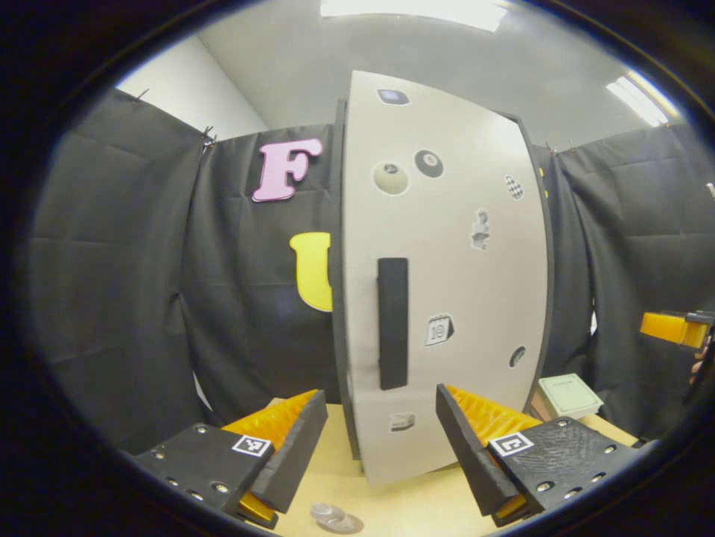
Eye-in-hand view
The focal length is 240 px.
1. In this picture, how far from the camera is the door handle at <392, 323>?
Looks like 14 inches.
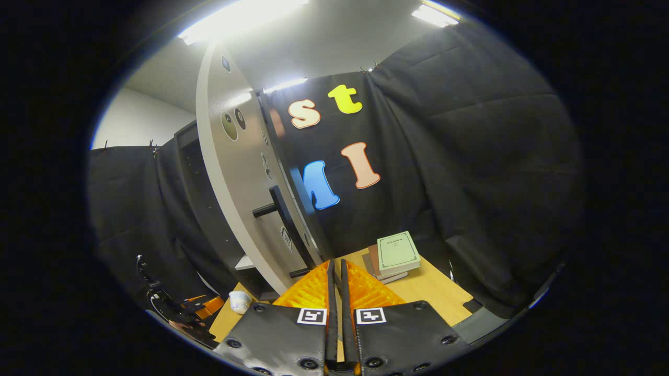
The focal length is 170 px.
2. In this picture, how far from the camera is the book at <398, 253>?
Looks like 25 inches.
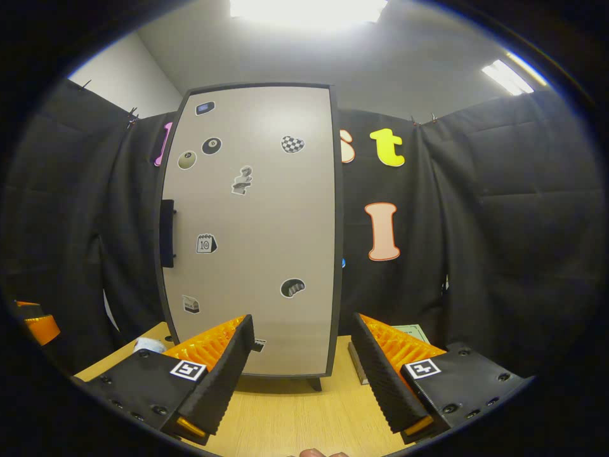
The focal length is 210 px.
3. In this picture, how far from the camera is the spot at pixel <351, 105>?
Looks like 49 inches.
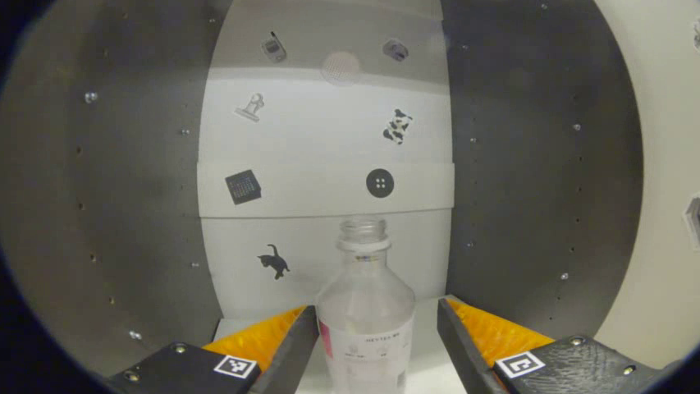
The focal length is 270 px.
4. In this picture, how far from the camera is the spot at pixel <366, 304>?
Looks like 6 inches.
